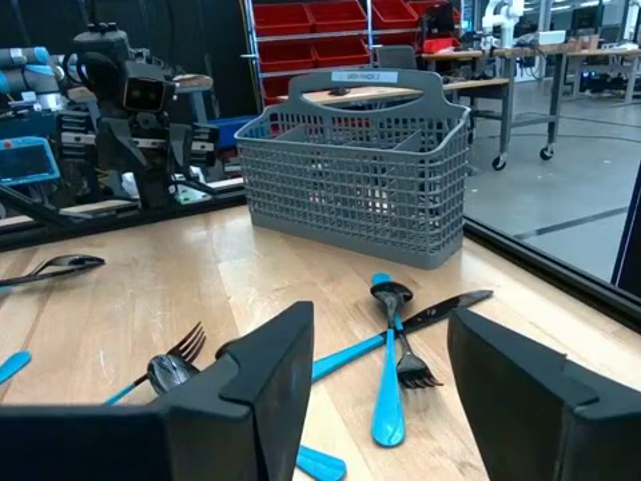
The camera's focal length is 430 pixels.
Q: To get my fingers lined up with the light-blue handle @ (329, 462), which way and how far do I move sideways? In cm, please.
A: left: 2.0 cm
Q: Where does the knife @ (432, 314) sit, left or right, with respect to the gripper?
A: right
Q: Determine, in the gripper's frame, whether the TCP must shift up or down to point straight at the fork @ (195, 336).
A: down
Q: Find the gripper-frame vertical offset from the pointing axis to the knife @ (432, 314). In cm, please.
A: down: 14.4 cm
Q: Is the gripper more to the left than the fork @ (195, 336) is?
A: no
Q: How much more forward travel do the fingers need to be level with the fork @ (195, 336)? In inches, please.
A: 9.6 in
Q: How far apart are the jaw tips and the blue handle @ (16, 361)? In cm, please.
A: 41.6 cm
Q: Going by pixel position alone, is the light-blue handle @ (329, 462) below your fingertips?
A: yes
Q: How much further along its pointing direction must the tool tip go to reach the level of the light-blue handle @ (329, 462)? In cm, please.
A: 10.4 cm
